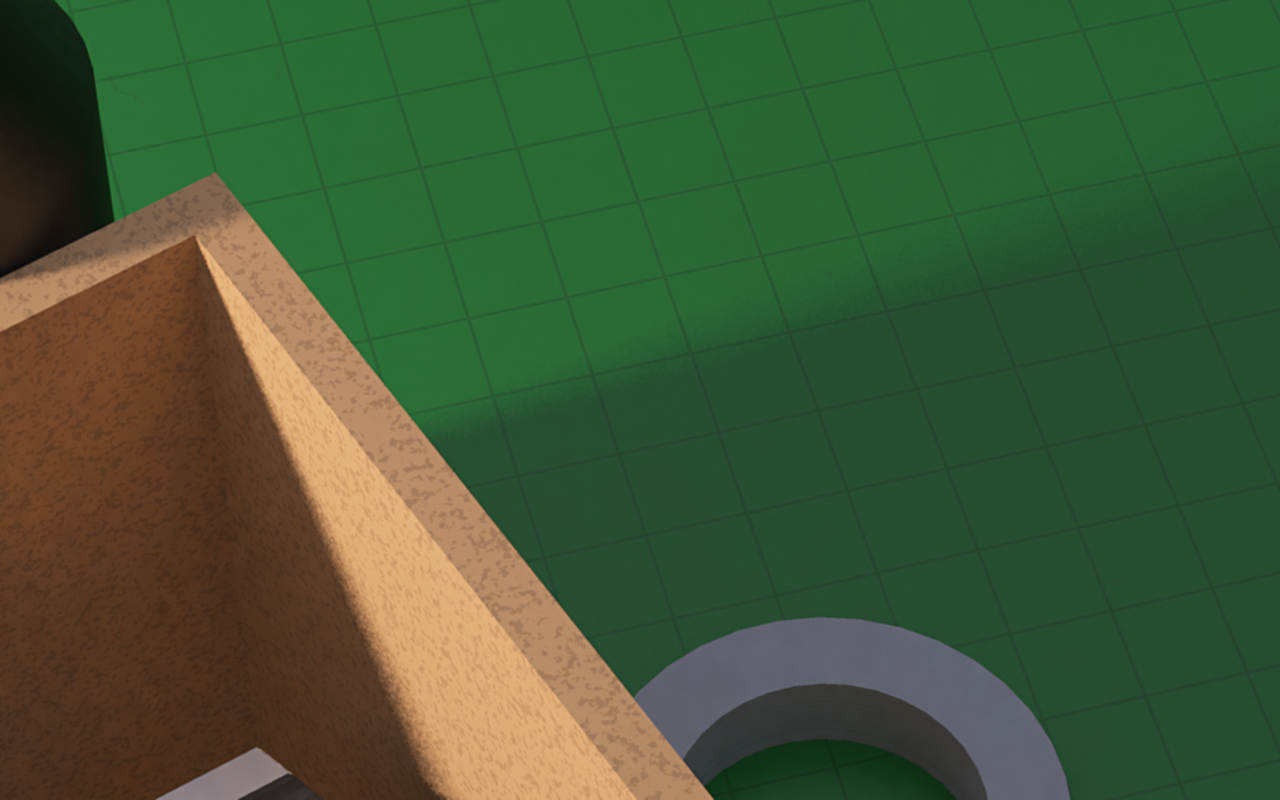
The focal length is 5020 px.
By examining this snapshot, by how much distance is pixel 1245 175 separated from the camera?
1.33m

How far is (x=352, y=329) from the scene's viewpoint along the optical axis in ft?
4.26

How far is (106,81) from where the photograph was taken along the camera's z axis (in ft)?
4.43

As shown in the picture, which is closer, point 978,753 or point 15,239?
point 15,239

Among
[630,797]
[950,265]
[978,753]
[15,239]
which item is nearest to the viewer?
[630,797]

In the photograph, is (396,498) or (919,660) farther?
(919,660)

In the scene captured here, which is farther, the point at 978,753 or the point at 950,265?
the point at 950,265

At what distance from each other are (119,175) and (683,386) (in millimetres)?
165

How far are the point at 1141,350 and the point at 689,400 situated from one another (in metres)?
0.12

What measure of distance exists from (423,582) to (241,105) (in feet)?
1.19

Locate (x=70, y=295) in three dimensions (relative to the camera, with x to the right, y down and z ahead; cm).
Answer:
(-11.6, -2.1, 102.4)

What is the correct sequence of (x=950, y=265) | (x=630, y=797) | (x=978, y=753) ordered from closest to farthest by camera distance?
(x=630, y=797)
(x=978, y=753)
(x=950, y=265)

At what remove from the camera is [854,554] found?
1.25 meters

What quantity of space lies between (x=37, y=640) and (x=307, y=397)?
0.395ft

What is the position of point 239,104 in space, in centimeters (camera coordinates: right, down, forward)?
(-10.7, -7.9, 134.5)

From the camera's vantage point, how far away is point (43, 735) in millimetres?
1130

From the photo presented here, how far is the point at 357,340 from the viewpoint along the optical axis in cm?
129.6

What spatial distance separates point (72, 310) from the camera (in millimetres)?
1028

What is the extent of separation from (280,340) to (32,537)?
9.1 cm

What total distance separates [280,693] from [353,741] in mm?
41

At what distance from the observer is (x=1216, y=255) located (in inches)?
51.63

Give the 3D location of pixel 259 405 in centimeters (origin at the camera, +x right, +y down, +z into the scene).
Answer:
(-8.0, 0.1, 105.0)

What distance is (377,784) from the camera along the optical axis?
1.11 m
